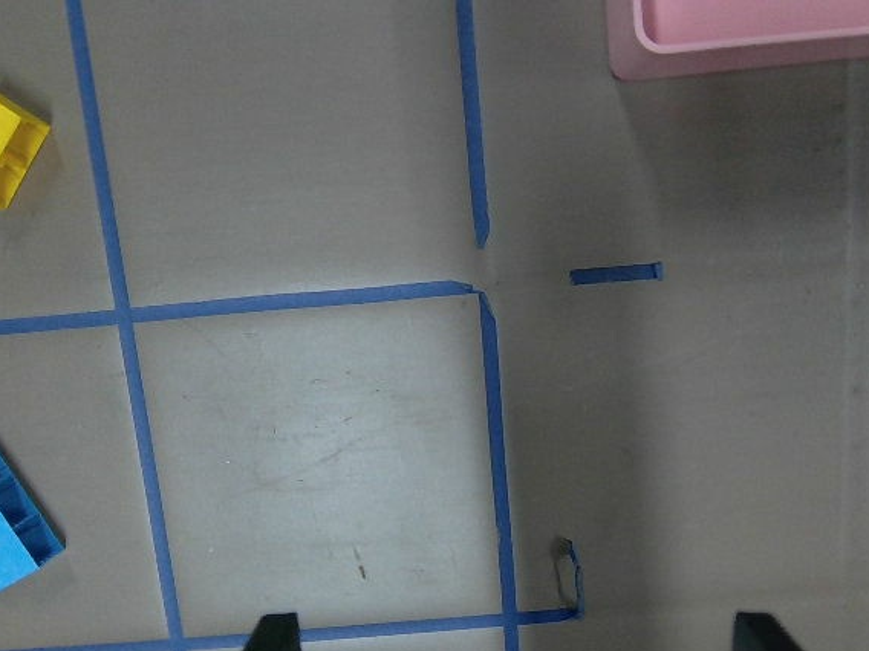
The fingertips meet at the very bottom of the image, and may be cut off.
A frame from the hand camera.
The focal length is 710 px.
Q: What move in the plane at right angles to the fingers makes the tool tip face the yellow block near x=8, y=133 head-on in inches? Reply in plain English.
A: Go 11.3 inches to the left and 6.6 inches up.
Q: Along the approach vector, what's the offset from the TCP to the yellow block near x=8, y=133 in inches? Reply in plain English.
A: Roughly 10.9 inches.
